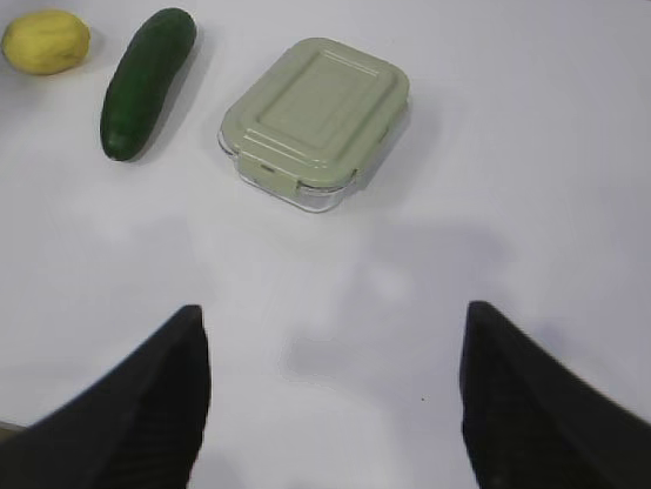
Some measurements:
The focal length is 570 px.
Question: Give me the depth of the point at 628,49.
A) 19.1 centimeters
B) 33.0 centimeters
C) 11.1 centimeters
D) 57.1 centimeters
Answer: D)

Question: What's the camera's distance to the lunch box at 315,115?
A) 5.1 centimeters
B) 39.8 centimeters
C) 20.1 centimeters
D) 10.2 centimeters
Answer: B)

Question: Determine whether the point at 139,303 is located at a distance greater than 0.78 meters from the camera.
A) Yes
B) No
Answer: B)

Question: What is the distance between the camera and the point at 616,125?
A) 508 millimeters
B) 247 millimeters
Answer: A)

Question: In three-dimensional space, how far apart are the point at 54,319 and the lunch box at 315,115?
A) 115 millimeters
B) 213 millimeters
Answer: B)

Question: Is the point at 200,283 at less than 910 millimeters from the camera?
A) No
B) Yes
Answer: B)

